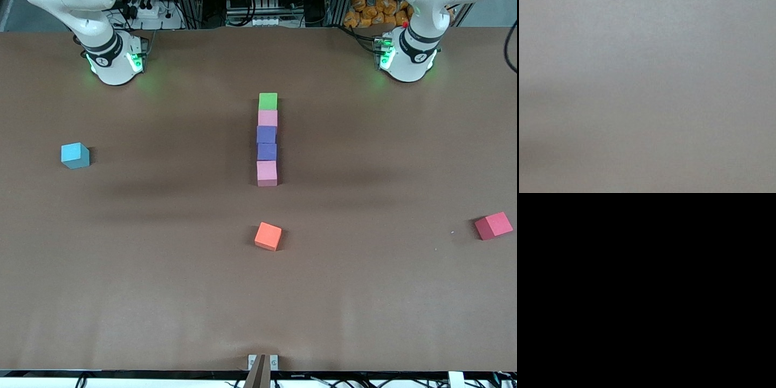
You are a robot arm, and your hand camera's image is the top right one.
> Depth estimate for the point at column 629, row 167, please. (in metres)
Approximately 0.630 metres
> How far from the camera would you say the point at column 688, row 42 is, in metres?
Approximately 0.617 metres
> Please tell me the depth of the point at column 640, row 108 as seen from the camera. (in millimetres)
Approximately 619 millimetres
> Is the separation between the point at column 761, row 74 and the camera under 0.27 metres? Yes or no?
No
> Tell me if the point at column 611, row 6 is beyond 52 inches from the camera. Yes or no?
No
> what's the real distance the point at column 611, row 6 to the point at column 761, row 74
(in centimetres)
Approximately 26.1 centimetres
